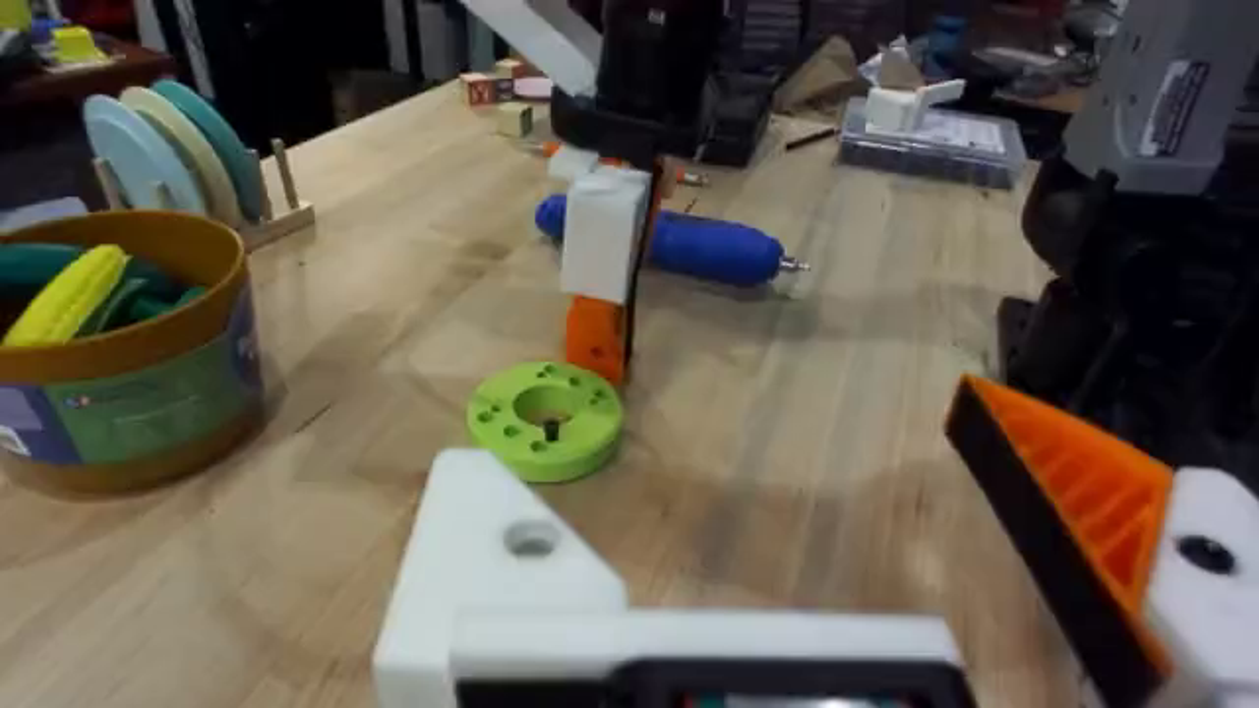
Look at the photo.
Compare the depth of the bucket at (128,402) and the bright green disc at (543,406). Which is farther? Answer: The bright green disc
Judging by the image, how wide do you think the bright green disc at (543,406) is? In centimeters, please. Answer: 8.6 cm
